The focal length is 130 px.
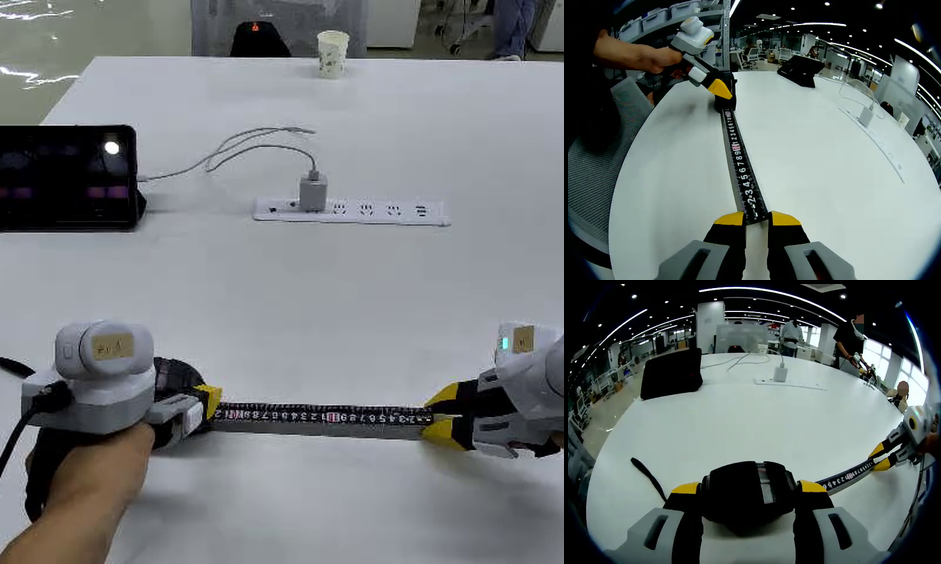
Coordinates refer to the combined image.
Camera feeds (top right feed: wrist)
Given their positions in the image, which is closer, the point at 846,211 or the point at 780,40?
the point at 846,211

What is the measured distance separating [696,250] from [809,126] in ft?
0.873

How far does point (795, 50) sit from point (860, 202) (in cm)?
633.5

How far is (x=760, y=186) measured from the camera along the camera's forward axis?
15.2cm

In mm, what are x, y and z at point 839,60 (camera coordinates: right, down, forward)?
(3562, -3445, 3903)

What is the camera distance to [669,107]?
320 mm

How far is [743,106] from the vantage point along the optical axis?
0.992 feet

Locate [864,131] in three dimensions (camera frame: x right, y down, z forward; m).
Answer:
(0.300, -0.030, 0.261)

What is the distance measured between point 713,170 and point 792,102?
272 millimetres

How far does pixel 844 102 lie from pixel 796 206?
449mm

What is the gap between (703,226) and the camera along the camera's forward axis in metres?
0.110

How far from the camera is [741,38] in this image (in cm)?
446.2

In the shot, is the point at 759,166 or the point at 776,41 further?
the point at 776,41

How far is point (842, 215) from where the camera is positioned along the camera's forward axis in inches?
4.58

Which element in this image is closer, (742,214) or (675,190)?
(742,214)

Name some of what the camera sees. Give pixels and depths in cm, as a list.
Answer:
- blade (740, 163): 16.2 cm

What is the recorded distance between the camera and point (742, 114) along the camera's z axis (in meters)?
0.277

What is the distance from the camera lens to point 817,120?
271 mm
